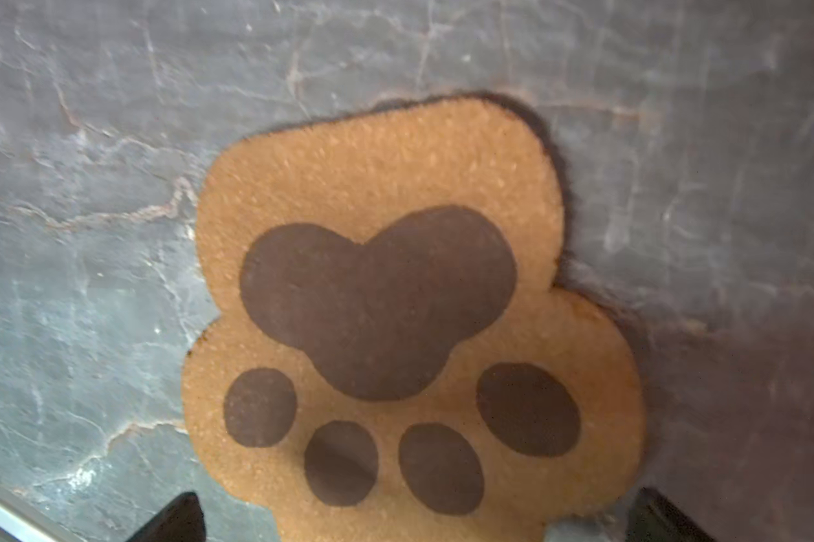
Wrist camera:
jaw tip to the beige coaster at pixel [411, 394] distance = 2.6 centimetres
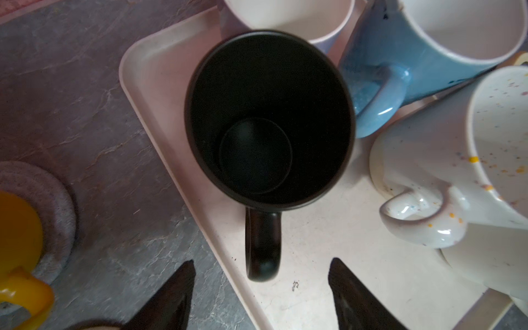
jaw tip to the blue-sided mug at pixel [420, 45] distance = 13.8 centimetres
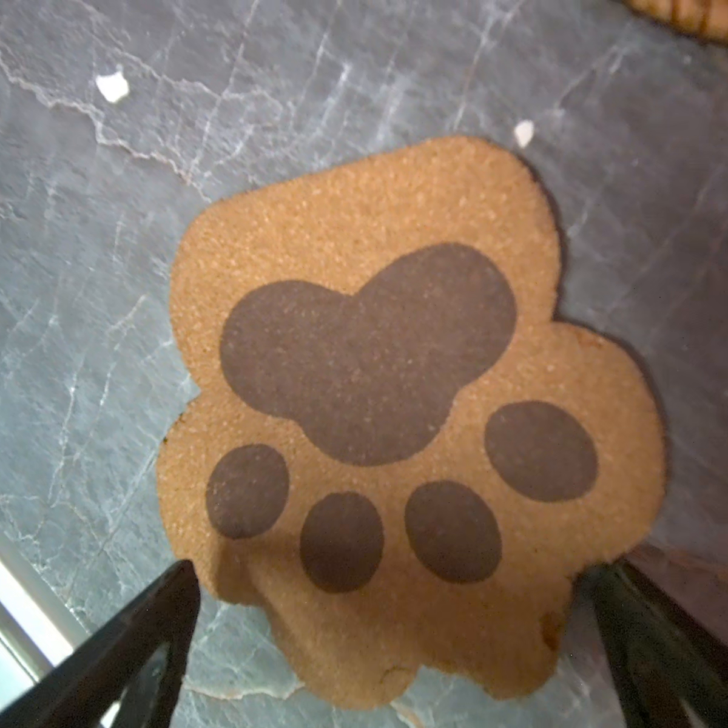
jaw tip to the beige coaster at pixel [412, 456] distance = 2.9 centimetres
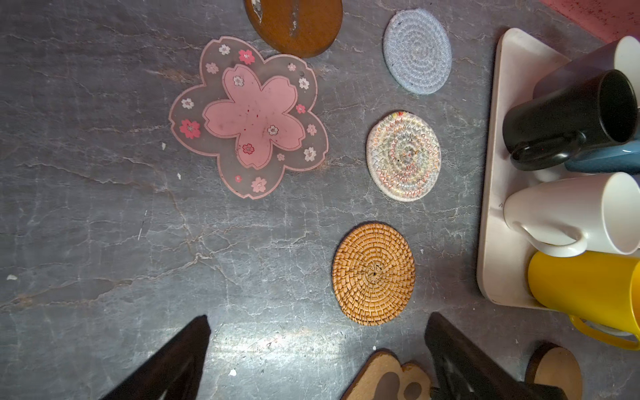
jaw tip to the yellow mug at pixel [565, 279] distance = 37.5 centimetres
